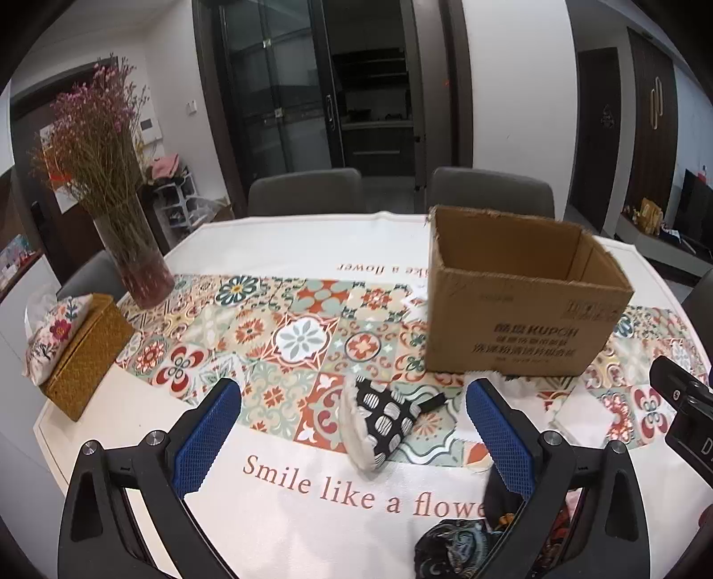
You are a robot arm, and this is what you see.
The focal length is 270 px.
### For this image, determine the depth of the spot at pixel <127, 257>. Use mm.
Close to 437mm.

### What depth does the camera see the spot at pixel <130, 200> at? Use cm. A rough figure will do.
That's 40cm.

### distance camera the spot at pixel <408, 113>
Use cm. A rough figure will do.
It's roughly 287cm from the lens.

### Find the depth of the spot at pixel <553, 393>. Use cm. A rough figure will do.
About 27cm.

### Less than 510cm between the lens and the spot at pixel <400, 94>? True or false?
true

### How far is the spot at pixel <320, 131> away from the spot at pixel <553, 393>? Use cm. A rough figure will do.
It comes to 169cm.

